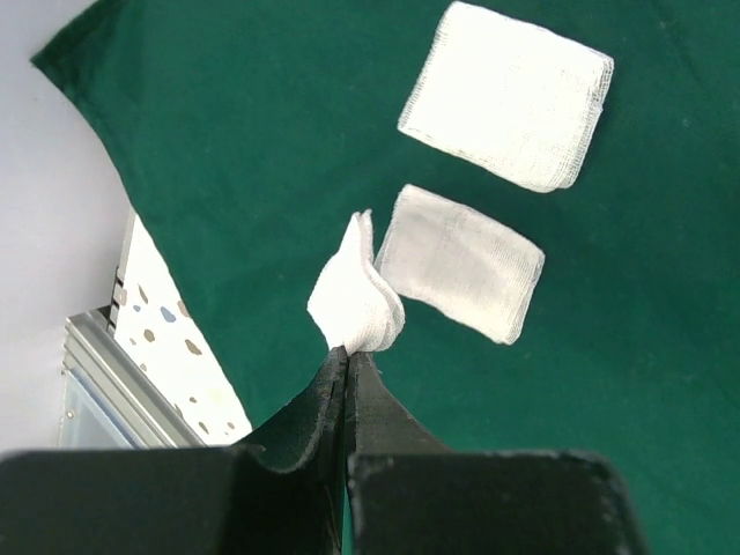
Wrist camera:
For this image, is point <522, 427> less than 10 inches away from the camera? yes
So is point <565, 325> further from the camera than 10 inches, would you say? no
Of the two, point <368, 140> and point <612, 304>, which one is farther back? Answer in a sentence. Point <368, 140> is deeper.
